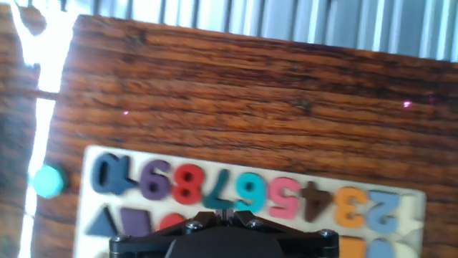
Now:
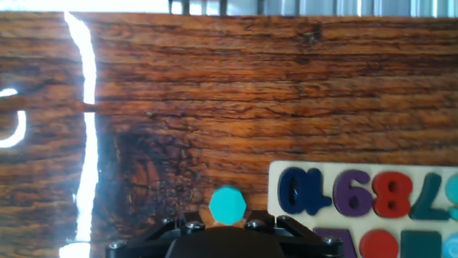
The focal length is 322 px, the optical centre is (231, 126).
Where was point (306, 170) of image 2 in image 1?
[118, 156]
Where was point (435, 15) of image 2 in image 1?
[247, 34]
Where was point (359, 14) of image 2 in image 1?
[181, 25]
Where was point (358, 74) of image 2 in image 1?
[175, 78]
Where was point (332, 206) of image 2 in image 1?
[137, 189]
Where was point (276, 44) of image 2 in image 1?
[107, 42]
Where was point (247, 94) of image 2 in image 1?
[78, 84]
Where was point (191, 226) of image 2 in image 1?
on the gripper
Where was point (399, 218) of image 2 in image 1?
[191, 205]
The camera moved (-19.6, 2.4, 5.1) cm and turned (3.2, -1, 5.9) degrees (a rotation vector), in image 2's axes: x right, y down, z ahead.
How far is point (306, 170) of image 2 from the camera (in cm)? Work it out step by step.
In image 1: (118, 156)
Lens distortion: small
With the camera's turn undone = (118, 156) rotated by (-3.2, 1, -5.9) degrees = (128, 185)
Disparity in x = 128 - 306 = -178 px
Pixels from centre = 128 - 231 = -103 px
Depth = (focal length * move right - pixels from centre * move ahead) / disparity = (322 * (-19.6) - (-103) * 5.1) / (-178) = (-6311.2 - (-525.3)) / (-178) = -5785.9 / (-178) = 32.5 cm
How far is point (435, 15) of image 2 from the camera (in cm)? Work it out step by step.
In image 1: (247, 34)
Lens distortion: small
With the camera's turn undone = (247, 34) rotated by (-3.2, 1, -5.9) degrees = (244, 52)
Disparity in x = 244 - 435 = -191 px
Pixels from centre = 244 - 231 = 13 px
Depth = (focal length * move right - pixels from centre * move ahead) / disparity = (322 * (-19.6) - 13 * 5.1) / (-191) = (-6311.2 - 66.3) / (-191) = -6377.5 / (-191) = 33.4 cm
